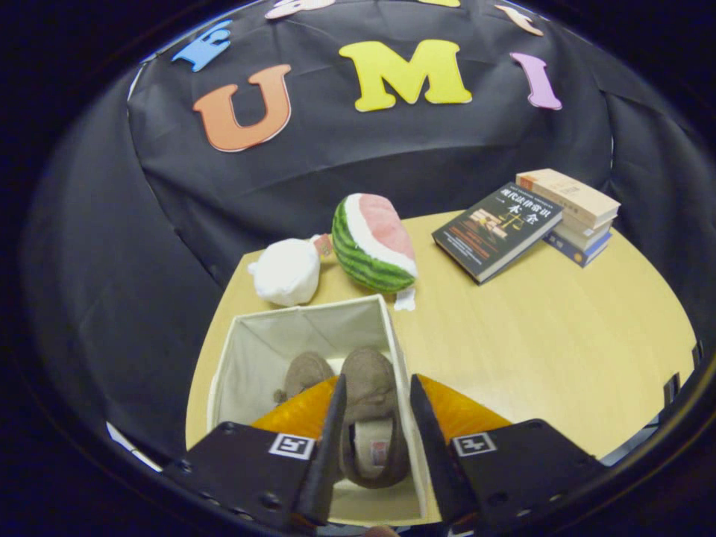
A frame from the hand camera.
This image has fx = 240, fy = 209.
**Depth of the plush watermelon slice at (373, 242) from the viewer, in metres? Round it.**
Roughly 0.42 metres.

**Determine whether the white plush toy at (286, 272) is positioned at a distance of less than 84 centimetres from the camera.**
Yes

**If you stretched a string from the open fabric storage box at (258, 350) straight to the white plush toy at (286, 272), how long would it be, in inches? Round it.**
It's about 8 inches.

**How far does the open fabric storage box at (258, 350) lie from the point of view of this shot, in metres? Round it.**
Roughly 0.31 metres from the viewpoint.

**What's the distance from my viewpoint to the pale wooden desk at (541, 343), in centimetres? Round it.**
Around 29 centimetres.

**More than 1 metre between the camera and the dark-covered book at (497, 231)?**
No

